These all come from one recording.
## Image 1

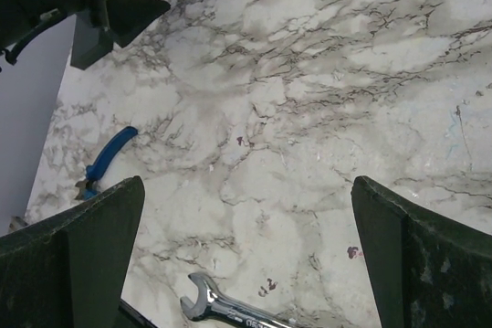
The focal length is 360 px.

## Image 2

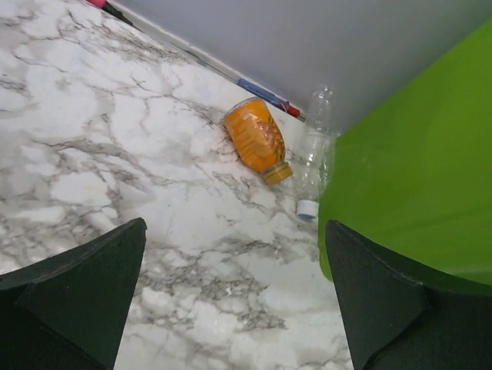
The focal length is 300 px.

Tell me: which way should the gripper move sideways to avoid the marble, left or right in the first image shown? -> left
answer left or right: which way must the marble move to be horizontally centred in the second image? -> right
